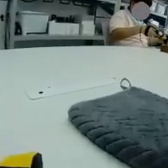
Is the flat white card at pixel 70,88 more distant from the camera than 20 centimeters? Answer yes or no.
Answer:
Yes
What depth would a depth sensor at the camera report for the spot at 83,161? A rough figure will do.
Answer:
20 centimeters
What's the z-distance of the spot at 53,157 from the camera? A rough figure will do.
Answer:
20 centimeters
